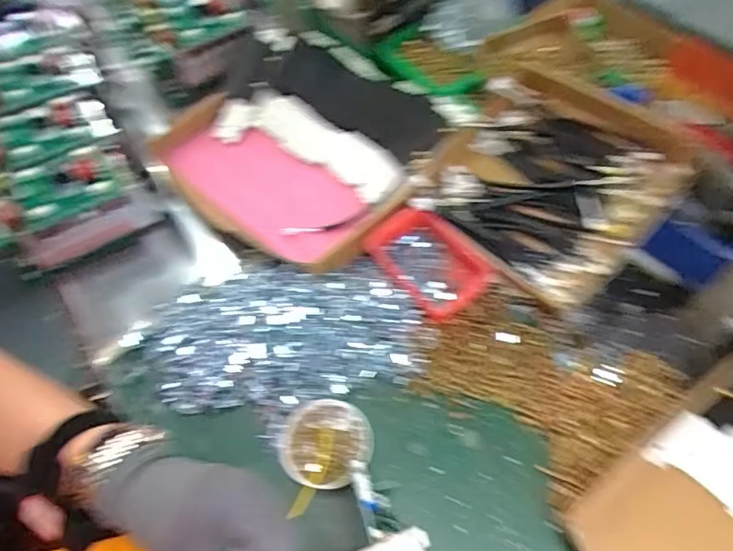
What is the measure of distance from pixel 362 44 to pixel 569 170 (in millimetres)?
545

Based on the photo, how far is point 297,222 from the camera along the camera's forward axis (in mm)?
785

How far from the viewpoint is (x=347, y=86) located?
983mm

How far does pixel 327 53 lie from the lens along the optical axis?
40.20 inches

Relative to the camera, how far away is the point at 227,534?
1.069 ft

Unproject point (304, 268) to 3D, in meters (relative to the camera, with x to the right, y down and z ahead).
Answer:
(-0.088, -0.011, 0.704)

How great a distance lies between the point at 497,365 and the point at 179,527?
42.6 cm

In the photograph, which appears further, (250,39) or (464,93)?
(250,39)

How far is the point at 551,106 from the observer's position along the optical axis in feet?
2.467

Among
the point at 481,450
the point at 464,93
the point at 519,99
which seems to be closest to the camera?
the point at 481,450

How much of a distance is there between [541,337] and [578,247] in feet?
0.428

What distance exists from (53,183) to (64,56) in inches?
13.42

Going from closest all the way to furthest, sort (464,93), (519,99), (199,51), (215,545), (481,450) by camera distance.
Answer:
(215,545) < (481,450) < (519,99) < (464,93) < (199,51)

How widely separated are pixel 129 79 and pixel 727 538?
1171 millimetres

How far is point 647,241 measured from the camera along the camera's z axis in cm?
62.8

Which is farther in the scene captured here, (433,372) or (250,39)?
(250,39)

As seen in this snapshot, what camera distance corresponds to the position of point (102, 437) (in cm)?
37.7

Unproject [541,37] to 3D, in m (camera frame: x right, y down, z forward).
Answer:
(0.305, -0.415, 0.869)

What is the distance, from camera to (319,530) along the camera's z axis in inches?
21.61

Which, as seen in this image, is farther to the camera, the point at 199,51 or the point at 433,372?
the point at 199,51

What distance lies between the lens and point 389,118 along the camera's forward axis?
0.895 m

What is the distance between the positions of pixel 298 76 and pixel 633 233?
68.8 centimetres

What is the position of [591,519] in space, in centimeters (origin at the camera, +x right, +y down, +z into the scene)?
(23.9, 25.9, 52.8)
